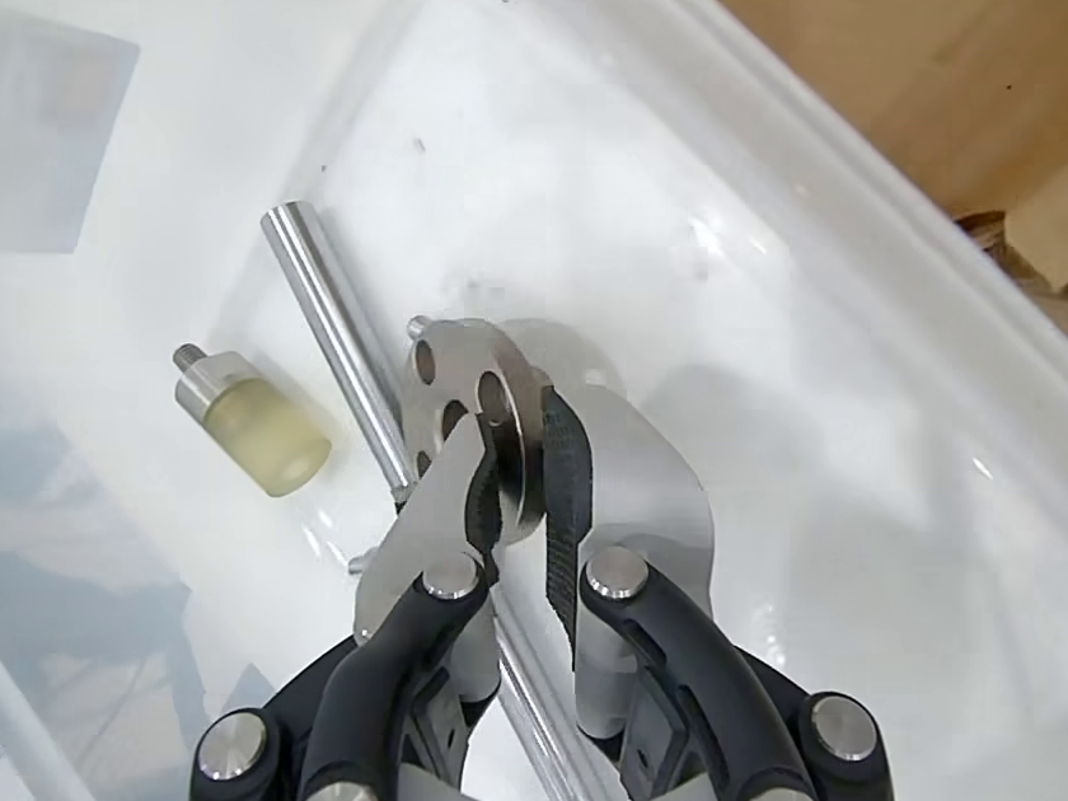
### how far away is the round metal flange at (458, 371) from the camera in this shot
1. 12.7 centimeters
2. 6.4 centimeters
1

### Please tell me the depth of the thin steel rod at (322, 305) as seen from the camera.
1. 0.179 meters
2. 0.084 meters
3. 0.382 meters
1

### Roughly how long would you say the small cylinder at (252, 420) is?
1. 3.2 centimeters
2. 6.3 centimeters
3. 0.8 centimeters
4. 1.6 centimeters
2

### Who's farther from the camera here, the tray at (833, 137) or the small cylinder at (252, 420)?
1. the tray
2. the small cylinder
2

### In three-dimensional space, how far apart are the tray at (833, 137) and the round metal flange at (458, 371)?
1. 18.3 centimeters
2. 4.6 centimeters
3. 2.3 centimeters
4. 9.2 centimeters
4

